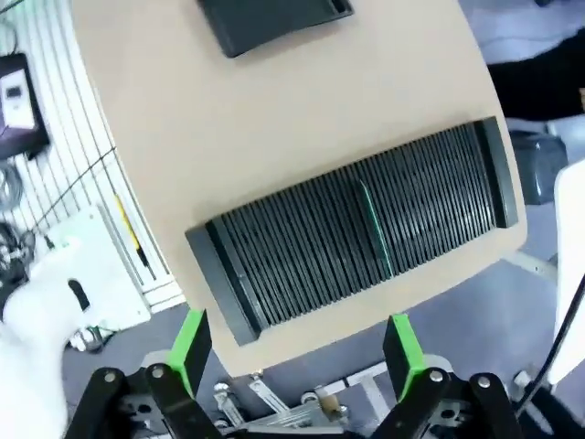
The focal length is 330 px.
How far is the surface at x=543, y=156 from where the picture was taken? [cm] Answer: 101.7 centimetres
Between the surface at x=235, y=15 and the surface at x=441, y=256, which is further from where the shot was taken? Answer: The surface at x=441, y=256
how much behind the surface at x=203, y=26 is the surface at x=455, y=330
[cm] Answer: 123.9 centimetres
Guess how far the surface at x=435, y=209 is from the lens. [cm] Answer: 45.8 centimetres
